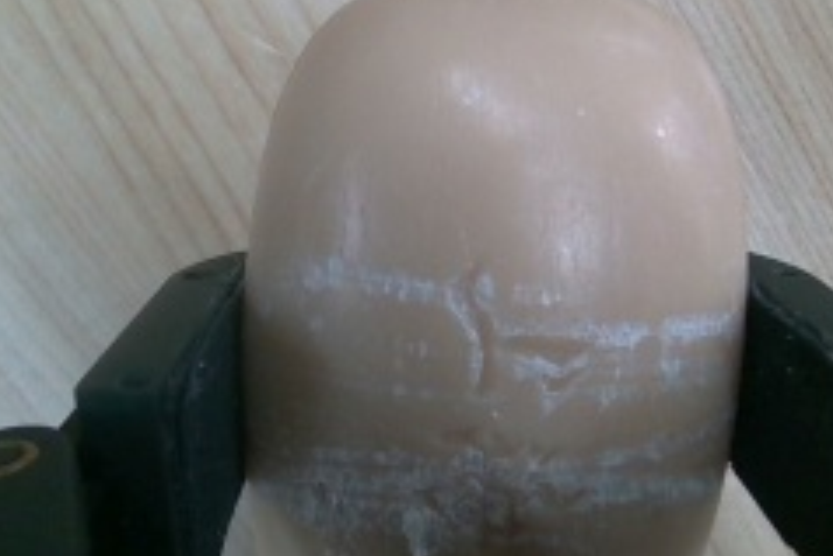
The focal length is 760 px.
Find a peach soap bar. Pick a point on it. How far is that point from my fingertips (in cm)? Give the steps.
Where the fingertips would meet: pixel (499, 327), depth ≈ 11.2 cm
Peach soap bar: pixel (495, 274), depth ≈ 7.3 cm
Forward = object depth - fingertip depth = 7.3 - 11.2 = -3.9 cm
Right of the fingertips ≈ -0.3 cm
Down from the fingertips ≈ -0.7 cm
Straight-line distance = √(forward² + right² + down²) = √((-3.9)² + (-0.3)² + (-0.7)²) = 4.0 cm
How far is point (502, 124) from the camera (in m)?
0.07
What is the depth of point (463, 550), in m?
0.08
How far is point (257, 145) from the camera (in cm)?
12.5
